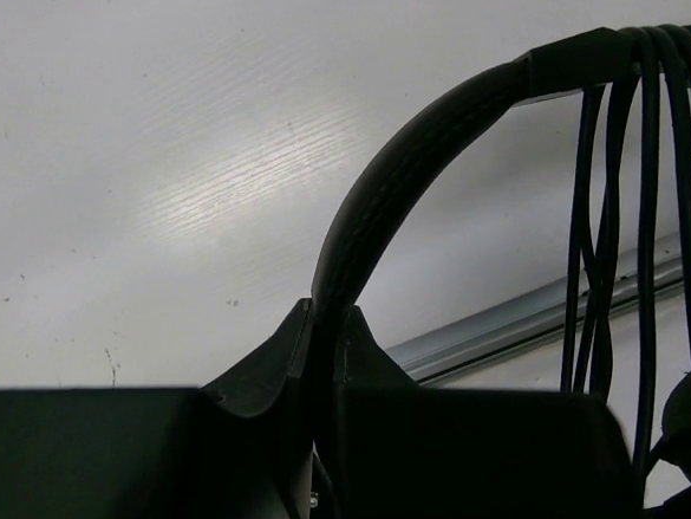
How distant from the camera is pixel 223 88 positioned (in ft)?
1.10

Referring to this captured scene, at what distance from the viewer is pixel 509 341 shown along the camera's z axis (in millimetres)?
358

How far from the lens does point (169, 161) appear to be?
1.140 feet

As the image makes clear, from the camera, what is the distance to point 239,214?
35.3cm

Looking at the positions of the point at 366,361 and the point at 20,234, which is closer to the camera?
the point at 366,361

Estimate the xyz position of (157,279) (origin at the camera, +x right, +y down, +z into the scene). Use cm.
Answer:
(-14.9, 1.6, 36.8)

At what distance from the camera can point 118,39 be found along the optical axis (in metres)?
0.33

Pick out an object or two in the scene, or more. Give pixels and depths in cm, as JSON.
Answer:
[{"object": "headband", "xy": [372, 208], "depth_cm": 11.2}]

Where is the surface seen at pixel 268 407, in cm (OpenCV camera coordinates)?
(-1.0, 2.0, 6.2)

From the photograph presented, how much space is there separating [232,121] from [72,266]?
6.90 inches

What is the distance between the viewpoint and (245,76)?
1.088 ft

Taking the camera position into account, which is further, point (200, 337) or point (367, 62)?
point (200, 337)

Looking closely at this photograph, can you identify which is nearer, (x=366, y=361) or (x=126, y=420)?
(x=126, y=420)

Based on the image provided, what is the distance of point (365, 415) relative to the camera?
0.03 m

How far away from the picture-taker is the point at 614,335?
34.7cm

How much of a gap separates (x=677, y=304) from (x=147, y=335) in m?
0.41

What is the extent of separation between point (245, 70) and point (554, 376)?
0.33 meters

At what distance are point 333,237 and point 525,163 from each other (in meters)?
0.26
